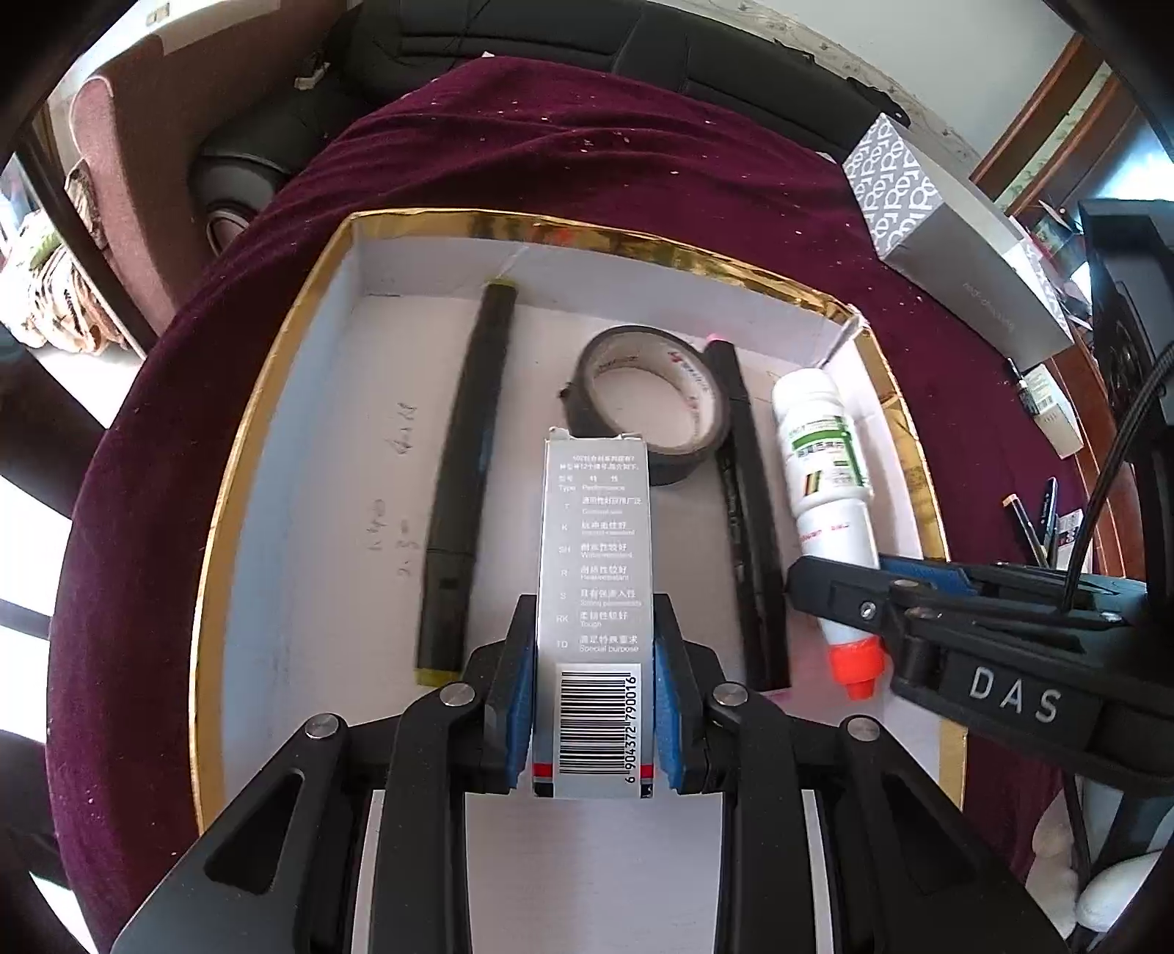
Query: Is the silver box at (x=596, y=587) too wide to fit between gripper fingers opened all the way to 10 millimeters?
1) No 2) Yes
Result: 2
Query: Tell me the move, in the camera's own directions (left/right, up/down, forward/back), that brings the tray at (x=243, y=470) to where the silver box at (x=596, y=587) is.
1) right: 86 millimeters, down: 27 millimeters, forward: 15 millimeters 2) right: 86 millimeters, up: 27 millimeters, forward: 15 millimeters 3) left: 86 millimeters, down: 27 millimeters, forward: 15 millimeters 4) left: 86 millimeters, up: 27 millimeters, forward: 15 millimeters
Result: 1
